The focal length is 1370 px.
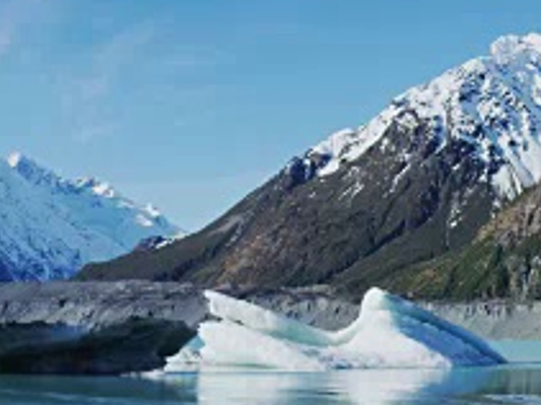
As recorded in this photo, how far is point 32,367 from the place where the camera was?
62.1 metres

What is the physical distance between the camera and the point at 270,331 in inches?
2689

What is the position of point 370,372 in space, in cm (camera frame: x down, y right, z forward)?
(806, 469, 6444)

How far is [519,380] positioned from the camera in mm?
56287

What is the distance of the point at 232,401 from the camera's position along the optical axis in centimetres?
4306

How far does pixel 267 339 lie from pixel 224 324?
291 centimetres

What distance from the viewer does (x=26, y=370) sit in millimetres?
62235

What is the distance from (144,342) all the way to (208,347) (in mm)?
6617

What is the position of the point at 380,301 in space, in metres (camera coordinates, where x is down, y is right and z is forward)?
(4.99, 5.55, 69.16)

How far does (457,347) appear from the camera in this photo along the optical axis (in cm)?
6962

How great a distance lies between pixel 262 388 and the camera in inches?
2013

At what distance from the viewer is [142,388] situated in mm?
51857

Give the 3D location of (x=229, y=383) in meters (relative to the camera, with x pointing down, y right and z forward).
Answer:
(7.20, -1.62, 54.85)

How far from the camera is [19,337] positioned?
60647 millimetres
